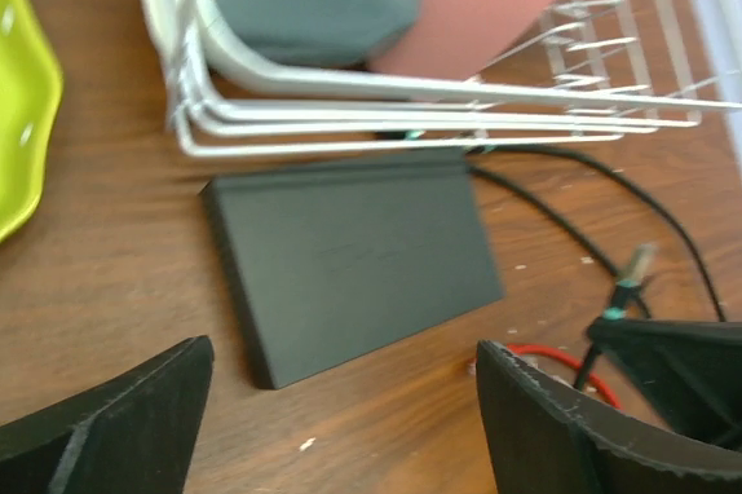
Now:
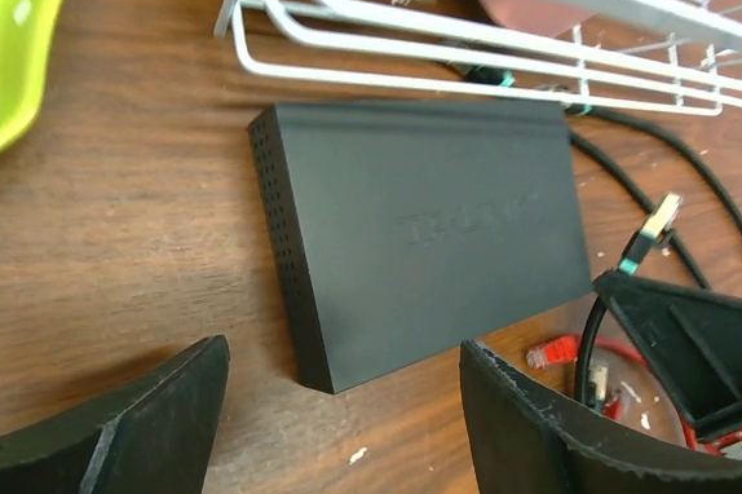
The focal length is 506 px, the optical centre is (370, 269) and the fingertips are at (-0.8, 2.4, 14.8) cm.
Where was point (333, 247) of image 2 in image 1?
[268, 278]
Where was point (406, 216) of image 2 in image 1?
[329, 249]
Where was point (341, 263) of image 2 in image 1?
[276, 289]
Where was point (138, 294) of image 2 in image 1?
[120, 325]
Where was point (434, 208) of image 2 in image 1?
[354, 241]
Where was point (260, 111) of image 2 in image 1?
[207, 182]
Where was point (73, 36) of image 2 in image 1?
[61, 144]
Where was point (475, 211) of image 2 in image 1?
[390, 240]
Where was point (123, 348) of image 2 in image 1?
[110, 366]
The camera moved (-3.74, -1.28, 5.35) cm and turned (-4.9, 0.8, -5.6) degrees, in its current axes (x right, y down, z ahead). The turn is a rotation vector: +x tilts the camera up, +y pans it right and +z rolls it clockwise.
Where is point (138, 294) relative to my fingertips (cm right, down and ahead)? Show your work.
In image 1: (120, 325)
Lens distortion: small
With the camera's turn undone = (120, 325) rotated by (4.9, -0.8, 5.6) degrees = (110, 257)
Parallax in y = 257 − 294 = -37 px
Pixels from centre = 257 − 269 = -12 px
Depth = (focal length × move down − pixels from centre × move ahead) ÷ parallax = (506 × (-1.28) − (-12) × 5.35) ÷ (-37) = (-647.68 − (-64.2)) ÷ (-37) = -583.48 ÷ (-37) = 15.8 cm
Right of the camera = (x − centre x) × depth ÷ focal length = (138 − 370) × 15.8 ÷ 506 = -7.2 cm
Down from the camera = (y − centre y) × depth ÷ focal length = (294 − 269) × 15.8 ÷ 506 = 0.8 cm
From the fingertips = (right, down, depth) − fingertips = (-7.2, 0.8, 15.8) − (-0.8, 2.4, 14.8) = (-6.4, -1.6, 1.0) cm
Is that point where the fingertips would close? no
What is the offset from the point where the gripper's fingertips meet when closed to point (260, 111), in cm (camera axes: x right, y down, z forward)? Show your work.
In image 1: (207, 182)
Lens distortion: small
With the camera's turn undone = (207, 182) rotated by (4.9, -0.8, 5.6) degrees = (207, 120)
Parallax in x = 207 − 260 = -53 px
Pixels from centre = 207 − 370 = -163 px
Depth = (focal length × move right − pixels from centre × move ahead) ÷ parallax = (506 × (-3.74) − (-163) × 5.35) ÷ (-53) = (-1892.44 − (-872.05)) ÷ (-53) = -1020.39 ÷ (-53) = 19.3 cm
Right of the camera = (x − centre x) × depth ÷ focal length = (260 − 370) × 19.3 ÷ 506 = -4.2 cm
Down from the camera = (y − centre y) × depth ÷ focal length = (111 − 269) × 19.3 ÷ 506 = -6.0 cm
From the fingertips = (right, down, depth) − fingertips = (-4.2, -6.0, 19.3) − (-0.8, 2.4, 14.8) = (-3.4, -8.4, 4.5) cm
Is that point where the fingertips would close? no
